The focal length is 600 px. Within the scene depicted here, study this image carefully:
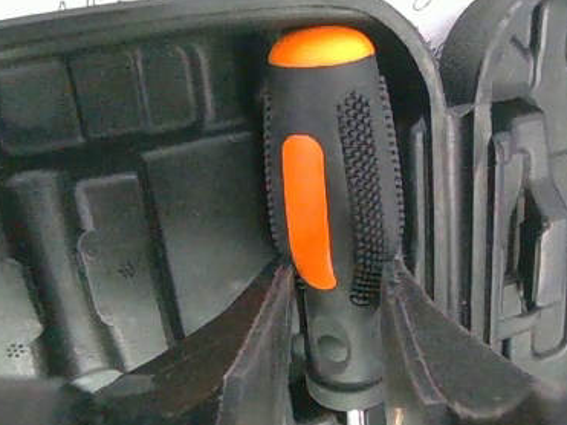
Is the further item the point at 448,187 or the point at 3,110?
the point at 448,187

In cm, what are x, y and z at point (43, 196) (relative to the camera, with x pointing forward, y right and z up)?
(12.4, -4.8, 0.3)

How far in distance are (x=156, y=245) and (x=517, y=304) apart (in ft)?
0.368

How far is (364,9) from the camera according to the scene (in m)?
0.124

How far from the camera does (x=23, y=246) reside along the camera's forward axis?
12.7 cm

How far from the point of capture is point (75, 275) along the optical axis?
133 millimetres

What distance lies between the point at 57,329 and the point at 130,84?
0.191 feet

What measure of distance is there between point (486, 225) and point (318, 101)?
6.4cm

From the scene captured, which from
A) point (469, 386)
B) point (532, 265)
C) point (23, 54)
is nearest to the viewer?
point (469, 386)

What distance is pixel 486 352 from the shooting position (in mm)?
87

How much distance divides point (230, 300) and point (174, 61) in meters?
0.057

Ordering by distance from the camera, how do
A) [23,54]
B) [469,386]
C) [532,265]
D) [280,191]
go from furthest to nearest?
1. [532,265]
2. [280,191]
3. [23,54]
4. [469,386]

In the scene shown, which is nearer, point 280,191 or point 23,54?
point 23,54

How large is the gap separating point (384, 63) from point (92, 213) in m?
0.072

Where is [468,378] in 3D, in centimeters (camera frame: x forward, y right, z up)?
(7.6, 2.4, -2.2)

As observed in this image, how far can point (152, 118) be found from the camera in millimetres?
126

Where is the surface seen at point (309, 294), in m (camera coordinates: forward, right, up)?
(0.147, 0.007, -0.020)

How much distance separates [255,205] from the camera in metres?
0.140

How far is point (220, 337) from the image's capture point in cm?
9.7

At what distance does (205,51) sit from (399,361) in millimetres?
75

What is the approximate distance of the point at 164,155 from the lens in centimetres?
12.8

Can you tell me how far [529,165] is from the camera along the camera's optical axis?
166 millimetres
